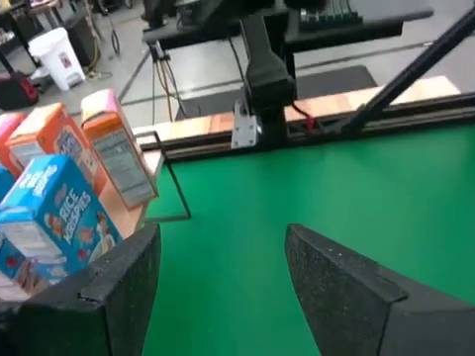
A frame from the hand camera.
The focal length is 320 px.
Does the orange cereal box located at (107, 132) have to shift right or left so it's in the horizontal middle of the photo? -> Right
Along the gripper's pointing axis, does a displacement of 500 mm bring the fingertips beyond the plane level with the orange cereal box located at (107, 132)? -> Yes
